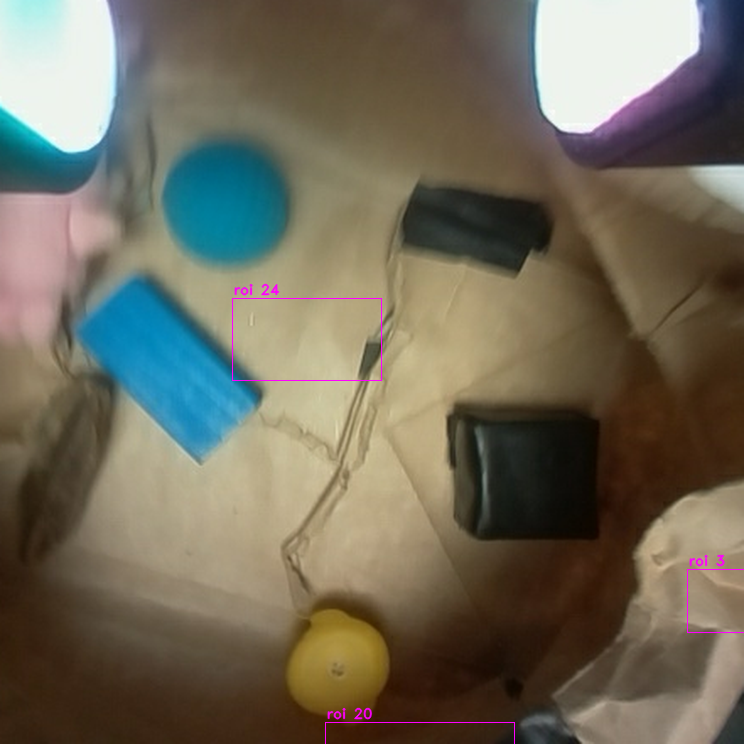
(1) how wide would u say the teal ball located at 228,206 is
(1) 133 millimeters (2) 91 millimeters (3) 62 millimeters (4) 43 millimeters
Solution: (4) 43 millimeters
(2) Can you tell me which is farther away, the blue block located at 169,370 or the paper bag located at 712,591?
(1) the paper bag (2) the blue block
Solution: (2) the blue block
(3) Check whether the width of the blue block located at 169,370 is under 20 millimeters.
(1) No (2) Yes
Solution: (1) No
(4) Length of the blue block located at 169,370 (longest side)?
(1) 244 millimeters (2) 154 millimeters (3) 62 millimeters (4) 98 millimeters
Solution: (3) 62 millimeters
